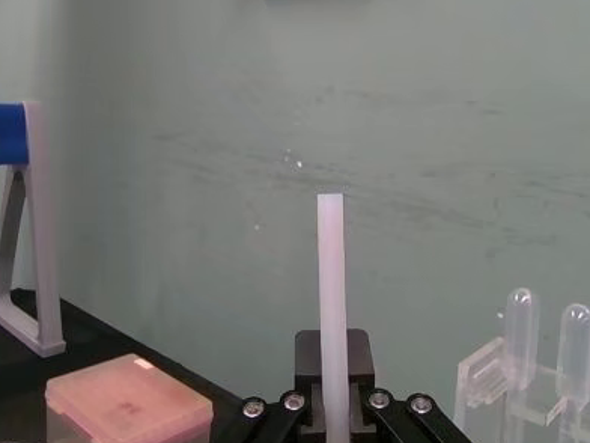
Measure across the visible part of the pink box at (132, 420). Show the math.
Real size ≈ 13.4 cm
Edges: (47, 420), (211, 420)
Size in pixels = 211 - 47 = 164 px
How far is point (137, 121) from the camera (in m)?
1.18
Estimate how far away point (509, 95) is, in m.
0.67
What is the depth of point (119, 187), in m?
1.22
